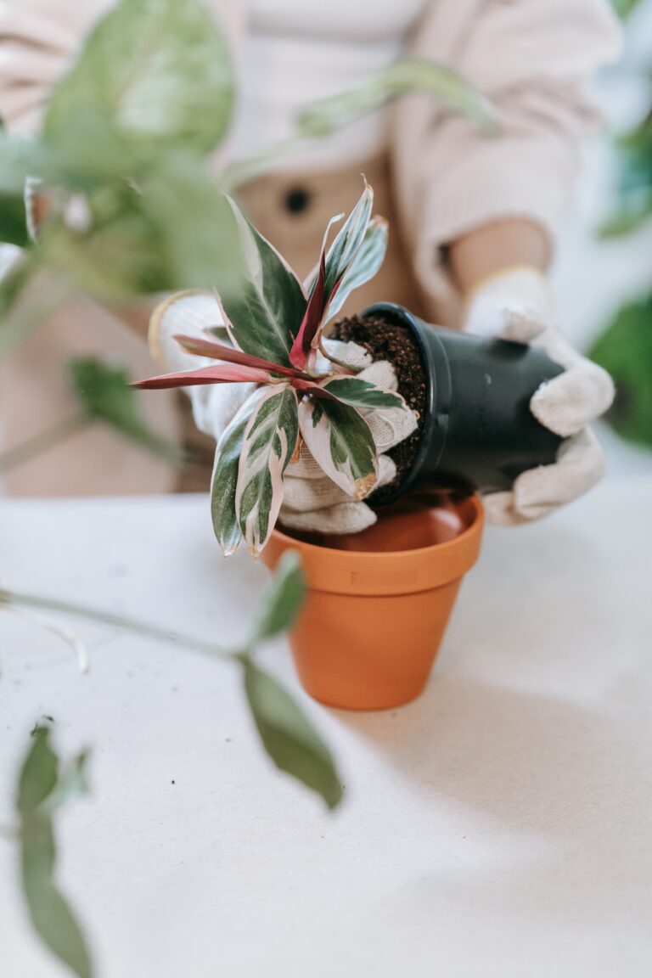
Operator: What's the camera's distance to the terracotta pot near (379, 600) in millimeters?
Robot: around 718 mm
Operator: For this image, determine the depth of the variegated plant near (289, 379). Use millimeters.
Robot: around 673 mm
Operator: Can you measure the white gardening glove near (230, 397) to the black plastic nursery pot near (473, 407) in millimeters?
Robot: around 139 mm
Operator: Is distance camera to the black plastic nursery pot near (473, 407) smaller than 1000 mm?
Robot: yes
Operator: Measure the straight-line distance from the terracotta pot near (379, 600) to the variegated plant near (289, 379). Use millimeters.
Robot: around 137 mm
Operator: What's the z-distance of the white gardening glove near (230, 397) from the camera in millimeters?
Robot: around 730 mm
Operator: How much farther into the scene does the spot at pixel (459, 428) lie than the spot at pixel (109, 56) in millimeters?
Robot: around 182 mm
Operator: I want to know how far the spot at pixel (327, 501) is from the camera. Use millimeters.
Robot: around 729 mm
